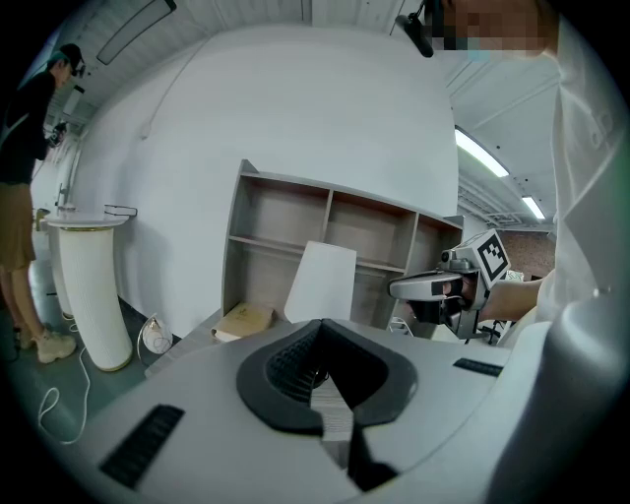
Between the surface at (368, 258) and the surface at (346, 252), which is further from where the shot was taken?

surface at (368, 258)

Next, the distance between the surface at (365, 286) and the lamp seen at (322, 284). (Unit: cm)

39.5

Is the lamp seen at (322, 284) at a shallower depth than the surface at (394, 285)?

no

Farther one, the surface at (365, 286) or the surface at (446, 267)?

surface at (365, 286)

